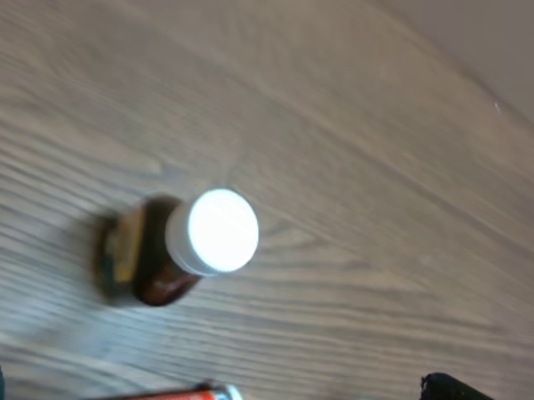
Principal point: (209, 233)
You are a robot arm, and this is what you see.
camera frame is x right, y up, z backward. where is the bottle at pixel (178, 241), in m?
-0.011, -0.002, -0.154

